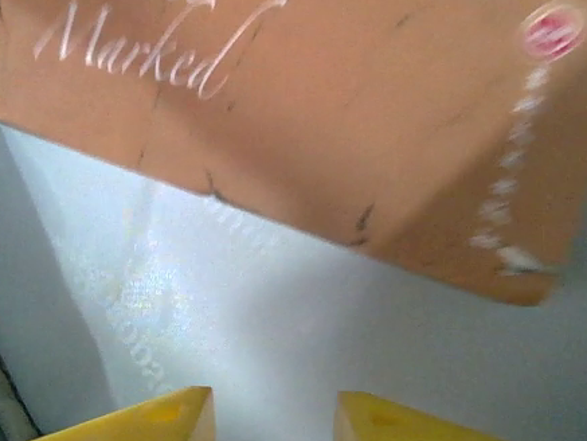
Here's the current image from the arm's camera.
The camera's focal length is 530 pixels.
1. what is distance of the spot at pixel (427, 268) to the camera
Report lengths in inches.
approx. 3 in
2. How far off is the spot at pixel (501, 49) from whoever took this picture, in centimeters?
approx. 8 cm
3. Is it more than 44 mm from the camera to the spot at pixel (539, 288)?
yep
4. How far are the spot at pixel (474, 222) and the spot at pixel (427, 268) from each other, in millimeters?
approx. 10 mm
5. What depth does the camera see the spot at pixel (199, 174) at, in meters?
approx. 0.11 m
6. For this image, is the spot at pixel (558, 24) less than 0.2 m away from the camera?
yep
